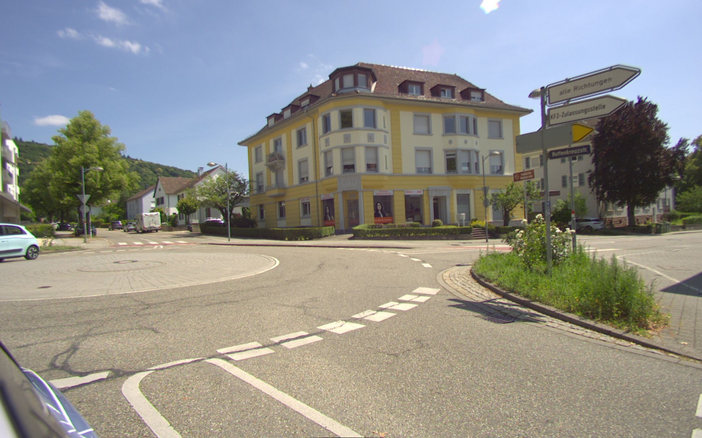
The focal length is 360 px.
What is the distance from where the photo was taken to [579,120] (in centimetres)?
660

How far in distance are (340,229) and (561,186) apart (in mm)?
30912

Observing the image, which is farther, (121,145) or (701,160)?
(701,160)

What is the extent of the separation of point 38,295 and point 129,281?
192 cm

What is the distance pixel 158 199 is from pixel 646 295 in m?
84.3

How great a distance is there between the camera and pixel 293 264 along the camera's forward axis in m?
12.4

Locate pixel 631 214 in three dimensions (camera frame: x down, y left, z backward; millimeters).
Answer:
(-405, -31016, -39589)

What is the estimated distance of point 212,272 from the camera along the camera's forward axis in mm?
10581

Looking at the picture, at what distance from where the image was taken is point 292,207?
35889 millimetres

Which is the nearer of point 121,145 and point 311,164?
point 311,164

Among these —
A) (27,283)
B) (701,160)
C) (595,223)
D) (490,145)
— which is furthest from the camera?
(701,160)

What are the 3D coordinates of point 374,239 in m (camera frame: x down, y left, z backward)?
(1.46, -1.98, -24.39)

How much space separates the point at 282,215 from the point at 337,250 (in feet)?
72.2

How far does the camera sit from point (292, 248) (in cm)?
1995

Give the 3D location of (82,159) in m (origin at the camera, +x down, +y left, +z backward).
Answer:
(-5.67, 26.32, -36.42)

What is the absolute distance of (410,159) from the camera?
103 feet

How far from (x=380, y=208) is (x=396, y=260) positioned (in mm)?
17830

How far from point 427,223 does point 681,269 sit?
898 inches

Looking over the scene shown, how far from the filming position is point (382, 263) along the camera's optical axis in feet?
39.3

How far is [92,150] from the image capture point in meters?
37.4

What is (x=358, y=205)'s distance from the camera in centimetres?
2994

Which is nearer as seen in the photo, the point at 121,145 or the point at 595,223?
the point at 595,223

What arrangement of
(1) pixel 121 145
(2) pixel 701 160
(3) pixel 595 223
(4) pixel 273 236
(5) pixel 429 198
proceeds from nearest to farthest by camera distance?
(4) pixel 273 236 → (5) pixel 429 198 → (3) pixel 595 223 → (1) pixel 121 145 → (2) pixel 701 160
